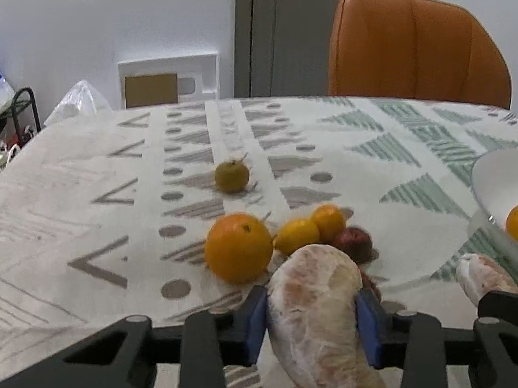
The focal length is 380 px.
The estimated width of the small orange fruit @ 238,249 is 3.9 cm.
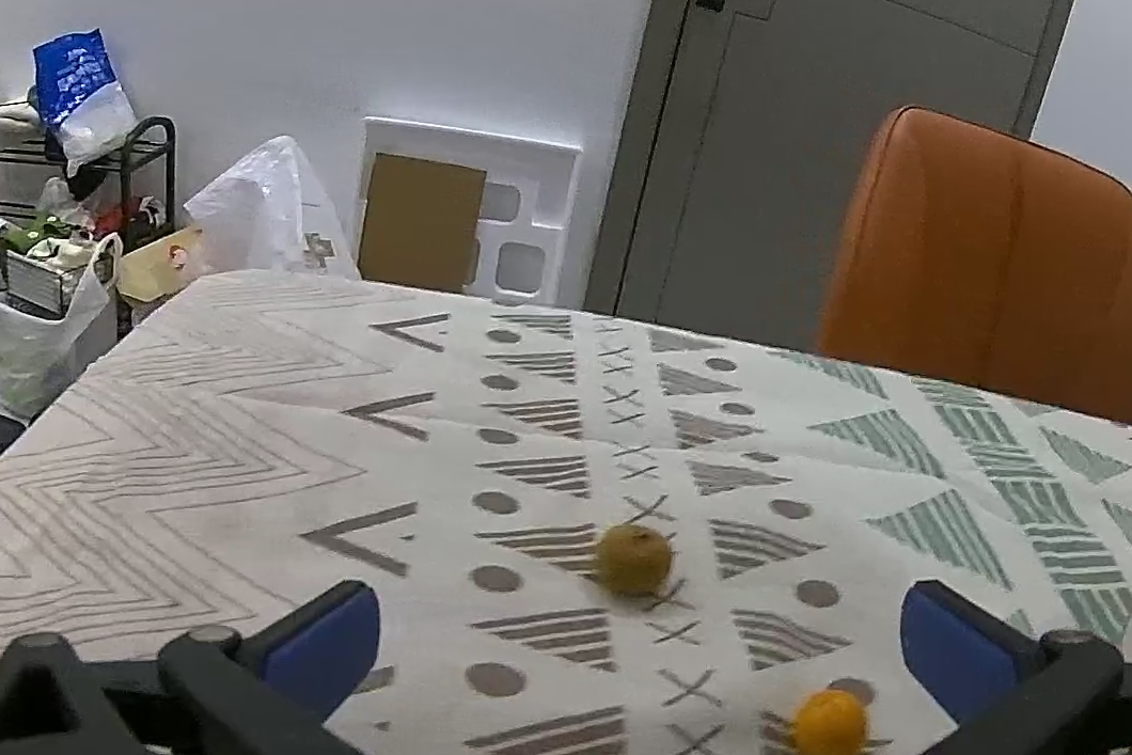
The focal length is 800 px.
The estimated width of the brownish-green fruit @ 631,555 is 2.8 cm.
